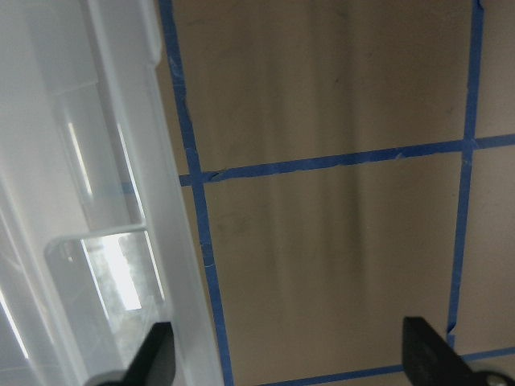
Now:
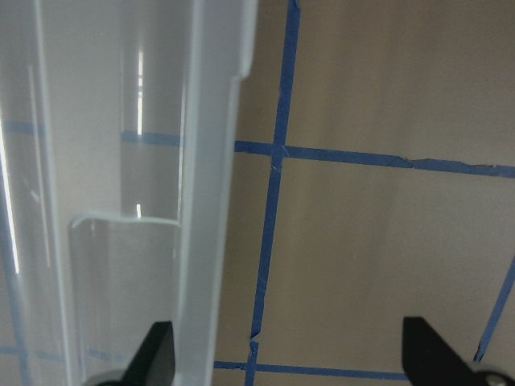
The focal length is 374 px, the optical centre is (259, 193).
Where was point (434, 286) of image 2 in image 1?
out of view
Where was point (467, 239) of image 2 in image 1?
out of view
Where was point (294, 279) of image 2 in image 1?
[486, 265]
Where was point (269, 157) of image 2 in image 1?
[460, 152]
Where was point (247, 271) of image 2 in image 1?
[442, 267]
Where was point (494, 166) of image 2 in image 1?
out of view
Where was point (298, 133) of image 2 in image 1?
[485, 125]
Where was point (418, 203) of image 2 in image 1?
out of view
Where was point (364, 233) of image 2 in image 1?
out of view
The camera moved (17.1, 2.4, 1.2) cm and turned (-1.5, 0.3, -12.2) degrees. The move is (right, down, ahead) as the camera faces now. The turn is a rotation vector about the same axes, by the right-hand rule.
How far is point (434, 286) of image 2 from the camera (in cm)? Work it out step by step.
Match in image 1: out of view, so can't triangulate
Depth ≈ 36.7 cm
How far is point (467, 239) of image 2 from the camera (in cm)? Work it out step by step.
Match in image 1: out of view, so can't triangulate
Depth ≈ 34.8 cm
